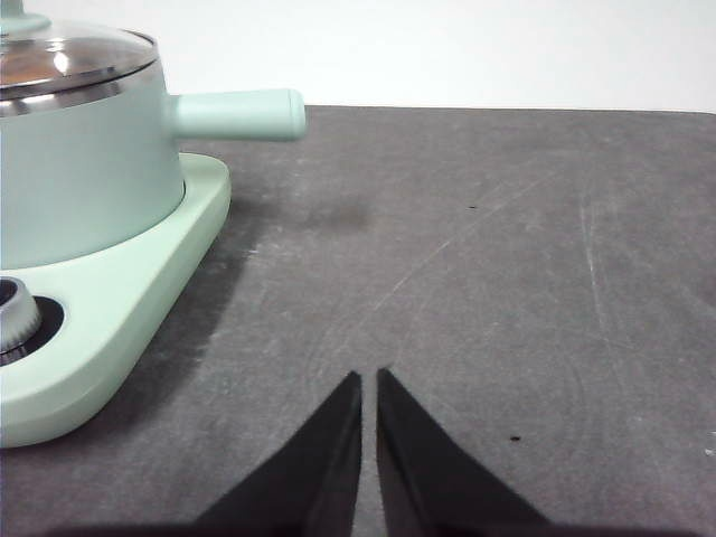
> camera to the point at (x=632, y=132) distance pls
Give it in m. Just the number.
0.613
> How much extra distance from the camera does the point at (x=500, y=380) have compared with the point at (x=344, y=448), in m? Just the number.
0.192
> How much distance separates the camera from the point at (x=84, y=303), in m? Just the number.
0.244
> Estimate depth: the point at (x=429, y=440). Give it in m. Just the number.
0.087
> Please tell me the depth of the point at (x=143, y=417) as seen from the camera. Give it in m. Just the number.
0.257
